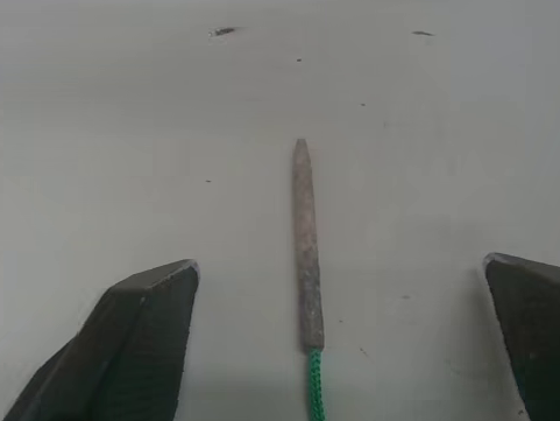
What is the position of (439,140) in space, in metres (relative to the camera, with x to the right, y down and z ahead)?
(0.043, -0.019, 0.123)

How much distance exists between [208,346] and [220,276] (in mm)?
16

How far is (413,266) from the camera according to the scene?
0.343ft

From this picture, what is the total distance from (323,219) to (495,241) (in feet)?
0.136

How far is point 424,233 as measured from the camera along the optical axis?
0.109 meters

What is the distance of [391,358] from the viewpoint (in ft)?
0.309

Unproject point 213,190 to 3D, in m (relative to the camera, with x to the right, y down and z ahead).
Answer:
(-0.017, -0.005, 0.117)

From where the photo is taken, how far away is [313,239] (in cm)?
10.9

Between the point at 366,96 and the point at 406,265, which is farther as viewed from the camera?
the point at 366,96

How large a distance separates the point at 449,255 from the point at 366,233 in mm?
20

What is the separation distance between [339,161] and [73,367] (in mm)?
81

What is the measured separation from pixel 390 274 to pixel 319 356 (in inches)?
0.98

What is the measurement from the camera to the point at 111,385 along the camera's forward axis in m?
0.061

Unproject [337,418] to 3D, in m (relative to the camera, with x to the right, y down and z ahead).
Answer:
(0.011, 0.041, 0.088)

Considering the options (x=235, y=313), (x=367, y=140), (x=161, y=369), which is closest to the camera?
(x=161, y=369)

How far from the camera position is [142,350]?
0.070m

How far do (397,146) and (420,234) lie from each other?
27 millimetres

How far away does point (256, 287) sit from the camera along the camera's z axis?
0.103 meters

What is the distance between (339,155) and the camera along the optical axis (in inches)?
4.77

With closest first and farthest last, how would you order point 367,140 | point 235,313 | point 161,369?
point 161,369 → point 235,313 → point 367,140

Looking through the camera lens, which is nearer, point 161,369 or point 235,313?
point 161,369

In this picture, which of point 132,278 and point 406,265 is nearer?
point 132,278

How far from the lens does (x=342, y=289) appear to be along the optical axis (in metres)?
0.102
